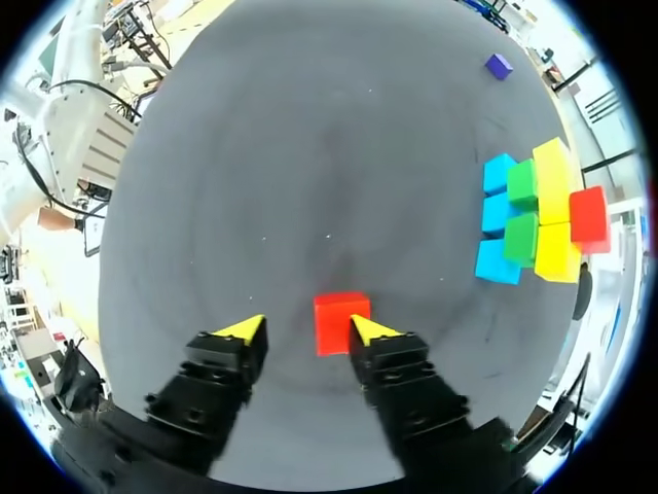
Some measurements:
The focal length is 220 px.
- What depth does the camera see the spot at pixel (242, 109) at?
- Approximately 14.6 cm.
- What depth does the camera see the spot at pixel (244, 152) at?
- Approximately 14.3 cm.
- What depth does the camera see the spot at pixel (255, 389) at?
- Approximately 13.2 cm.
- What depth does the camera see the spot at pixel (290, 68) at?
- Approximately 14.8 cm.
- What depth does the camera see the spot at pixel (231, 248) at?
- Approximately 13.9 cm.
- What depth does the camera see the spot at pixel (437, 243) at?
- Approximately 13.9 cm.
